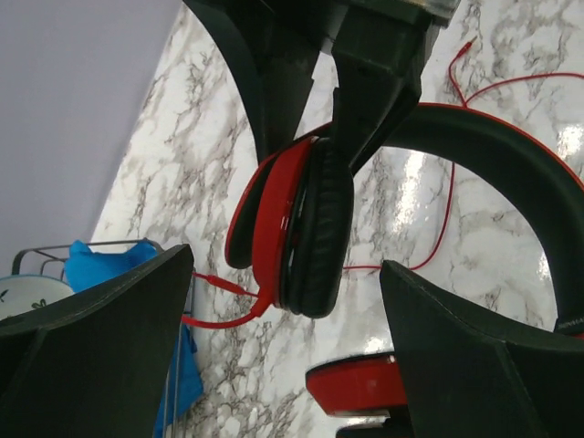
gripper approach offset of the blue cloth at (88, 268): 137 mm
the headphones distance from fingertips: 17 mm
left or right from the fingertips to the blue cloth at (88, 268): left
